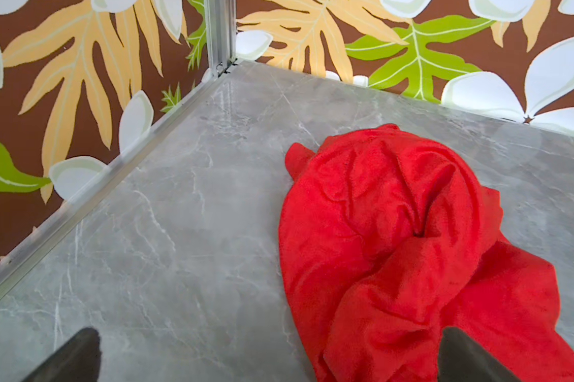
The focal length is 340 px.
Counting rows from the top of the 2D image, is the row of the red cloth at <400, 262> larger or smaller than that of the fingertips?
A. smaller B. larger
A.
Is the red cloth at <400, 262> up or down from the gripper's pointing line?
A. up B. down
B.
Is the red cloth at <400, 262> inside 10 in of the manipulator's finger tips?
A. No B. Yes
B.
